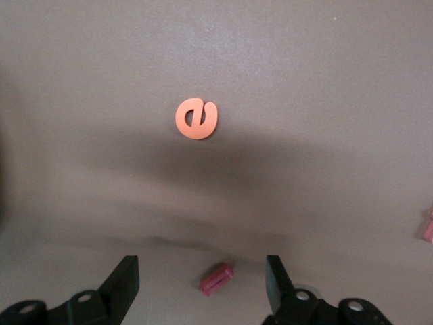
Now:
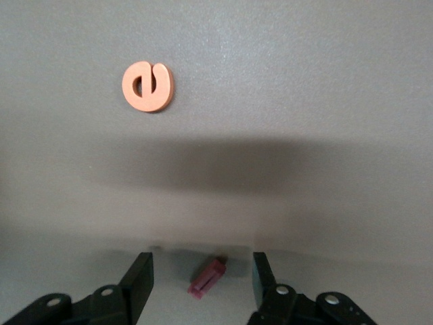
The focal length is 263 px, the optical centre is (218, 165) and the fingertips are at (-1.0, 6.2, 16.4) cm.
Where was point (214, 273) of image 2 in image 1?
[224, 276]
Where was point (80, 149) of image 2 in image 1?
[127, 159]
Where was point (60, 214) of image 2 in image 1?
[93, 209]
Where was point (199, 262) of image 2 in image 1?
[209, 265]
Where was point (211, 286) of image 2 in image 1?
[220, 286]
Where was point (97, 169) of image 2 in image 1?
[136, 177]
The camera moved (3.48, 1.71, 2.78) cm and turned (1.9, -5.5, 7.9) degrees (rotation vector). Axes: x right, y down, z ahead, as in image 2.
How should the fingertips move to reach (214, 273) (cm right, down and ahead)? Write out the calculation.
In image 1: (224, 276)
Lens distortion: small
Corrected for the turn = (224, 276) rotated by (-1.9, 5.5, -7.9) degrees = (266, 284)
Shift in x = 266 − 214 = 52 px
Pixels from centre = 266 − 218 = 48 px
Depth = (focal length × move right − pixels from centre × move ahead) ÷ shift = (263 × 3.48 − 48 × 2.78) ÷ 52 = (915.24 − 133.44) ÷ 52 = 781.8 ÷ 52 = 15.0 cm
Right of the camera = (x − centre x) × depth ÷ focal length = (214 − 218) × 15.0 ÷ 263 = -0.2 cm
Down from the camera = (y − centre y) × depth ÷ focal length = (273 − 165) × 15.0 ÷ 263 = 6.2 cm
Offset = (right, down, depth) − fingertips = (-0.2, 6.2, 15.0) − (-1.0, 6.2, 16.4) = (0.8, 0.0, -1.4) cm
If I closed now, would that point be between the fingertips? yes
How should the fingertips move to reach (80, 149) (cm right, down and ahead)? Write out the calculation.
In image 1: (127, 159)
Lens distortion: small
Corrected for the turn = (127, 159) rotated by (-1.9, 5.5, -7.9) degrees = (155, 178)
Shift in x = 155 − 80 = 75 px
Pixels from centre = 155 − 218 = -63 px
Depth = (focal length × move right − pixels from centre × move ahead) ÷ shift = (263 × 3.48 − (-63) × 2.78) ÷ 75 = (915.24 − (-175.14)) ÷ 75 = 1090.38 ÷ 75 = 14.5 cm
Right of the camera = (x − centre x) × depth ÷ focal length = (80 − 218) × 14.5 ÷ 263 = -7.6 cm
Down from the camera = (y − centre y) × depth ÷ focal length = (149 − 165) × 14.5 ÷ 263 = -0.9 cm
Offset = (right, down, depth) − fingertips = (-7.6, -0.9, 14.5) − (-1.0, 6.2, 16.4) = (-6.6, -7.1, -1.9) cm
If I closed now, would that point be between the fingertips? no
